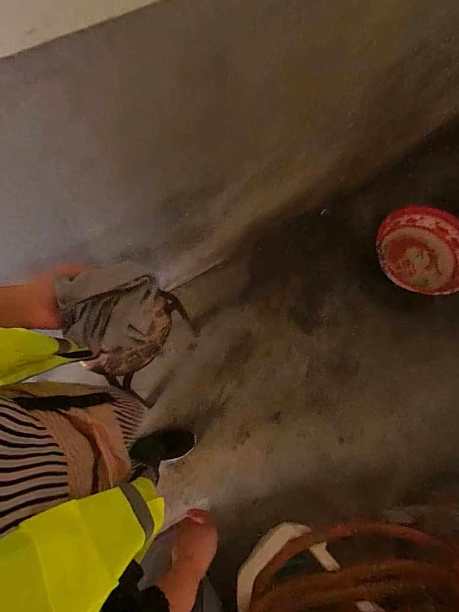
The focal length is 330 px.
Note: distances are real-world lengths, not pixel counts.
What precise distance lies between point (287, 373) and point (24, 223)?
0.970m

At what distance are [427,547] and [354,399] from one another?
44.0 centimetres

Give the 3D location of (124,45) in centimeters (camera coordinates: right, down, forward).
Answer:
(-15.8, -38.4, 47.3)

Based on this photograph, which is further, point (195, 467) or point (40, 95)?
point (195, 467)

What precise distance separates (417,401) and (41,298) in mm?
1285

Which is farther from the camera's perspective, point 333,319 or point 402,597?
point 333,319

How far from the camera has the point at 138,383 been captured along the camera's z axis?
47.59 inches

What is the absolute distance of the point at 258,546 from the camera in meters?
0.943

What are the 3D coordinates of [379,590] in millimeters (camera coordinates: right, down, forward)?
(393, 759, 923)

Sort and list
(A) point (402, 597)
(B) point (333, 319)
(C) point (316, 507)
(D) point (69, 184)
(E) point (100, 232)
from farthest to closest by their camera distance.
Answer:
(B) point (333, 319) > (C) point (316, 507) > (A) point (402, 597) > (E) point (100, 232) > (D) point (69, 184)

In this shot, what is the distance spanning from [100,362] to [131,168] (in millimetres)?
456

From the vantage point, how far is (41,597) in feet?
0.652

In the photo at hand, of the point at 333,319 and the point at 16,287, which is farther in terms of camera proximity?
the point at 333,319

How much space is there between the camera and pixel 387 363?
1273mm

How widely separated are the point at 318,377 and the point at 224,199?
73.9 centimetres

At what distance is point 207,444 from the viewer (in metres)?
1.166

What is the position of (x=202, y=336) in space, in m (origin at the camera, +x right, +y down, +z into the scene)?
(-0.116, 0.117, 1.296)

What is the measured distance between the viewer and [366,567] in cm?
93.7

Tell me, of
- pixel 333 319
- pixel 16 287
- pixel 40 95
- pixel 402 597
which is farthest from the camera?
pixel 333 319

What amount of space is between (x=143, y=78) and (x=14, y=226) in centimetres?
36.4

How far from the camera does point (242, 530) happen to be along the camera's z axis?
1.056m

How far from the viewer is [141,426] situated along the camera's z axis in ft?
3.826

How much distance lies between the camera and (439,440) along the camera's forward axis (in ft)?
3.889
